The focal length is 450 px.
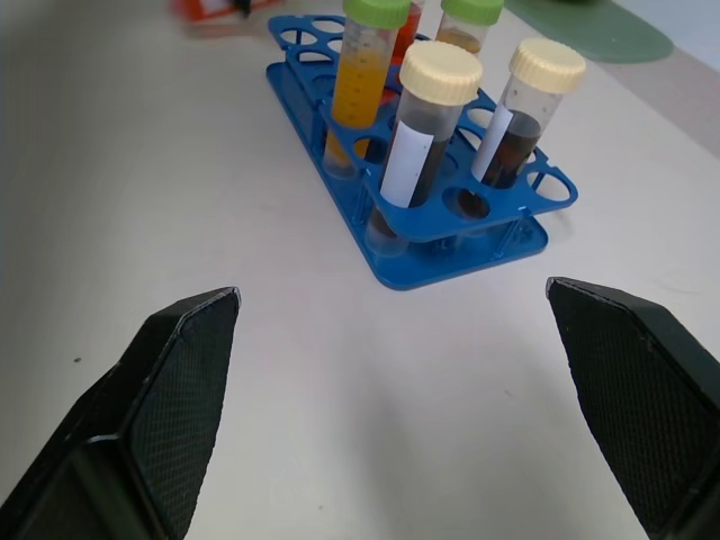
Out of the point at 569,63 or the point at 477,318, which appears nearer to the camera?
the point at 569,63

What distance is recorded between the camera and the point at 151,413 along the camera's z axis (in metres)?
0.061

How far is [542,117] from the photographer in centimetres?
22.3

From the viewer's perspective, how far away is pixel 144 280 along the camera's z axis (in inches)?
9.12

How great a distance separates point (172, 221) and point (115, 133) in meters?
0.093

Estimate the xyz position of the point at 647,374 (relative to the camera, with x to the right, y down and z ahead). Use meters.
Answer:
(0.045, 0.016, 0.068)

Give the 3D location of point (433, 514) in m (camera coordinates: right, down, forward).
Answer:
(0.033, 0.102, 0.185)

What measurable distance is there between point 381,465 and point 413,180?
0.441 ft

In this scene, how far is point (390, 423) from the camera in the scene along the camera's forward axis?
0.206 metres

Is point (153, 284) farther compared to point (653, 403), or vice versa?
point (153, 284)

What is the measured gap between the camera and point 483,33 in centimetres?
25.2

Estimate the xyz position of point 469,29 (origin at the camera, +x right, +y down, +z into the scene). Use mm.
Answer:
(64, -137, 248)

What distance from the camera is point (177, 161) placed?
291 mm

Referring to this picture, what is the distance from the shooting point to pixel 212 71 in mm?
361

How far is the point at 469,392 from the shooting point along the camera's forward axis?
22.3 cm

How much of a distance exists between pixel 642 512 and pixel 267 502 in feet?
0.482

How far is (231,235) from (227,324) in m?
0.178

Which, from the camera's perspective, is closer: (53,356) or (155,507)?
(155,507)

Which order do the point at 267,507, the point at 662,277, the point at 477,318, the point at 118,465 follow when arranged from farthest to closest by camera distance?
the point at 662,277, the point at 477,318, the point at 267,507, the point at 118,465

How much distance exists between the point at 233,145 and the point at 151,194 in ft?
0.231

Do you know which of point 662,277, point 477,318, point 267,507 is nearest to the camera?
point 267,507

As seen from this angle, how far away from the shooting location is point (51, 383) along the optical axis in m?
0.193

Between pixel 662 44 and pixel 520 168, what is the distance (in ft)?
1.667
